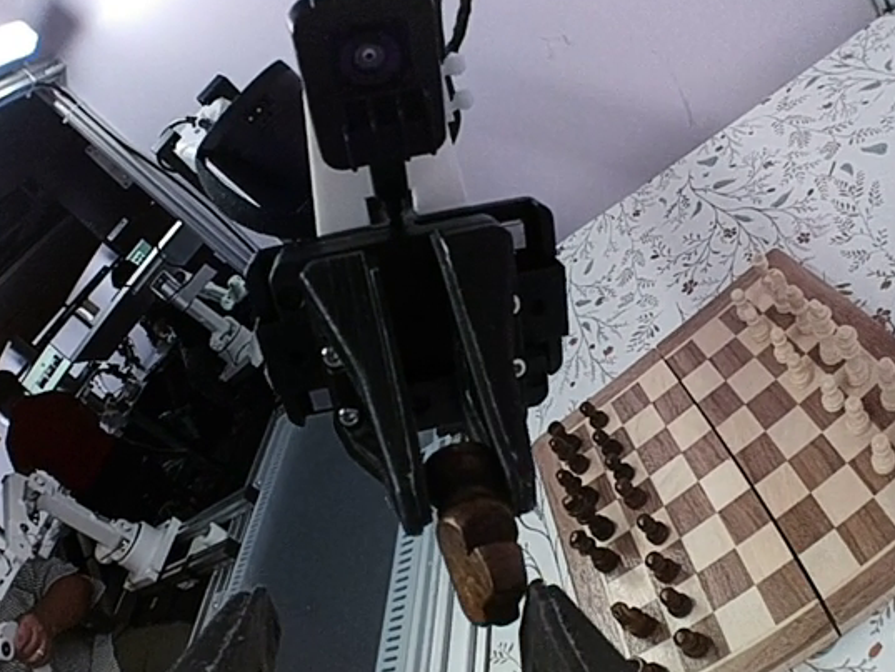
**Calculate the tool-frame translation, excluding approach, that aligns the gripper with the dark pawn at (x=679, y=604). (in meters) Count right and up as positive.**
[0.174, -0.185]

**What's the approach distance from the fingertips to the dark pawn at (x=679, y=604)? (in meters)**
0.121

